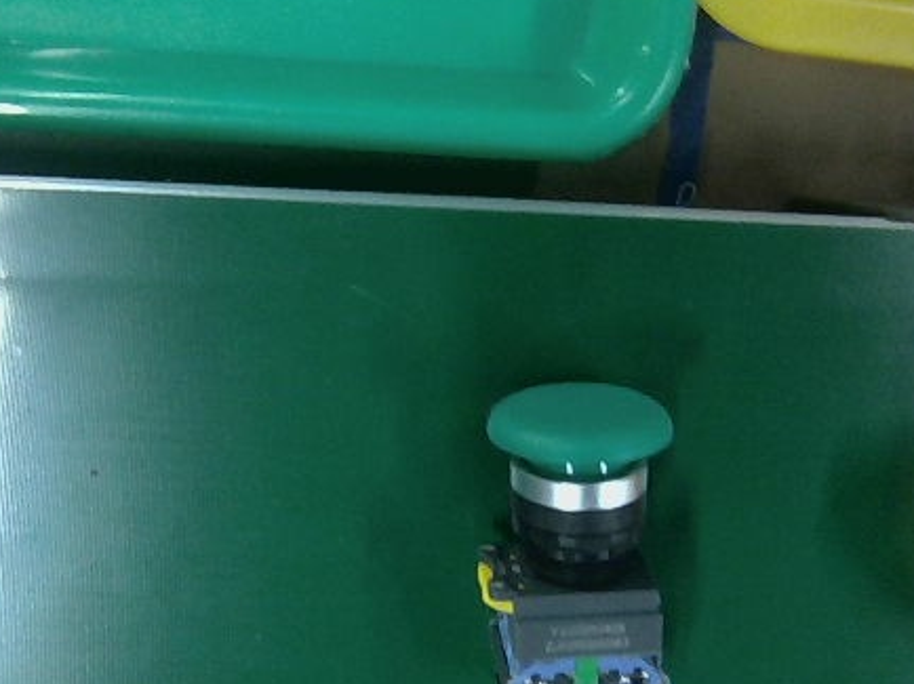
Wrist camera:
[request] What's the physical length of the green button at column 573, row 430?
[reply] around 4.0 cm
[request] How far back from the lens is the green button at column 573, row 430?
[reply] Its depth is about 20.6 cm.
